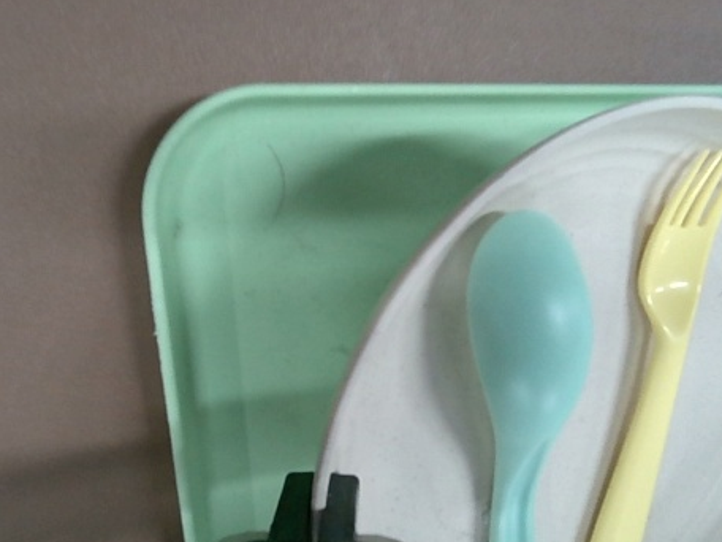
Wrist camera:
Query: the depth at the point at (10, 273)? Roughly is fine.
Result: 6 inches
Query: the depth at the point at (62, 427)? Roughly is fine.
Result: 7 inches
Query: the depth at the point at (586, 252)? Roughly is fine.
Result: 7 inches
